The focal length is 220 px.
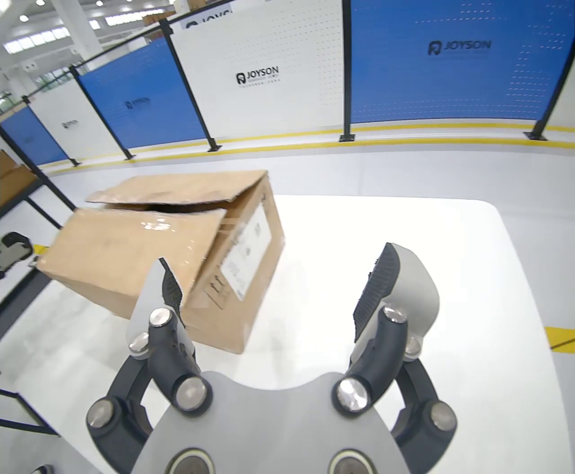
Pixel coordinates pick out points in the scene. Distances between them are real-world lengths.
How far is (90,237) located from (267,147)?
210.3 cm

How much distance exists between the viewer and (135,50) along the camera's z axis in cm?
181.3

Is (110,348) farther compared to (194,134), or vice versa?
(194,134)

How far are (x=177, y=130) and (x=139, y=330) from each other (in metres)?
2.833

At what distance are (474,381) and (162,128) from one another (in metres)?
2.992

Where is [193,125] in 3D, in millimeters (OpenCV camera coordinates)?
(-958, -1199, 2299)

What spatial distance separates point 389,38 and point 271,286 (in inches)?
78.35

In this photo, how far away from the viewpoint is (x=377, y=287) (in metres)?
0.088

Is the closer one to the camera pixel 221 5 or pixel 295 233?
pixel 295 233

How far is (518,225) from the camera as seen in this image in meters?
1.082

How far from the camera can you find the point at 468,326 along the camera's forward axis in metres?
0.276

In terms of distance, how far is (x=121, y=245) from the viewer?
10.78 inches

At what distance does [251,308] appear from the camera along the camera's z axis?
13.33 inches

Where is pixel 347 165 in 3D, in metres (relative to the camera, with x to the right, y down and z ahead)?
(0.520, -0.566, 1.725)

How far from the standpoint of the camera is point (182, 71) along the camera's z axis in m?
1.957

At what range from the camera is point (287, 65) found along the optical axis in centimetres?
177.2

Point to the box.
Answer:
(166, 252)

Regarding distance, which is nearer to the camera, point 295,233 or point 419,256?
point 419,256
